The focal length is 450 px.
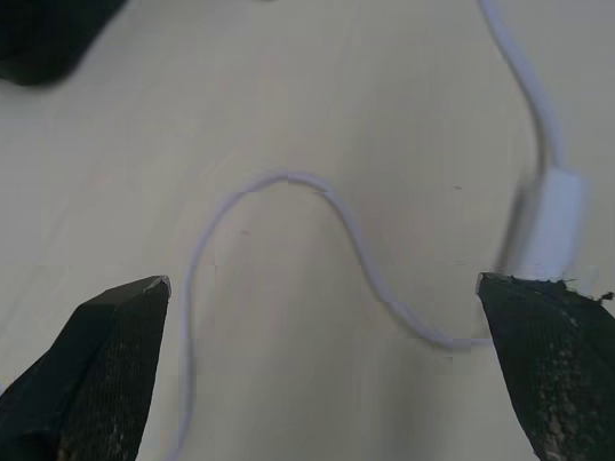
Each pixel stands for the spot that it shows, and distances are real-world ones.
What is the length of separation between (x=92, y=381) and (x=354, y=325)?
133 mm

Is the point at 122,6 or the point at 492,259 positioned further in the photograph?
the point at 122,6

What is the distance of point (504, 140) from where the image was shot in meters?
0.214

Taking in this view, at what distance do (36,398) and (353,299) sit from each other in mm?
143

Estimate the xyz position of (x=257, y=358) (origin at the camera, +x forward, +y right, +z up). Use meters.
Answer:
(0.183, -0.020, -0.053)

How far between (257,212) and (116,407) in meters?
0.147

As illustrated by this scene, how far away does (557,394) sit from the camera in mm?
74

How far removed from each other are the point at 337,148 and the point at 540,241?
0.324 ft

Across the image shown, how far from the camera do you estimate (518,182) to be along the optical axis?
20.5 centimetres

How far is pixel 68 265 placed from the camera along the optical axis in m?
0.199

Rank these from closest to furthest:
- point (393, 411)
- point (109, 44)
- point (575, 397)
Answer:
point (575, 397) → point (393, 411) → point (109, 44)

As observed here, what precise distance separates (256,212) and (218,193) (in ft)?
0.069

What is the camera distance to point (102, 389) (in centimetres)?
6.5

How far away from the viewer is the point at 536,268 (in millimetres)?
188

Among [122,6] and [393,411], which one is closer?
[393,411]

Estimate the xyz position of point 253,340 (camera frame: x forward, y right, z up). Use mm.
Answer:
(187, -23, -46)

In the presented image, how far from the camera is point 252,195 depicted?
214 mm

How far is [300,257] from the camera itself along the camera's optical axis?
201 millimetres

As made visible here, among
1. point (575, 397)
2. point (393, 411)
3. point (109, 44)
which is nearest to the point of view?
point (575, 397)

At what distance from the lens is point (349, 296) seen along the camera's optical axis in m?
0.190

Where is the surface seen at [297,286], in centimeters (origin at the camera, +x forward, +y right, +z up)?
(19.5, -0.4, -2.4)

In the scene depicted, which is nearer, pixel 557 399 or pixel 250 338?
pixel 557 399

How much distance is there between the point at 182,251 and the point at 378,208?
0.090 m
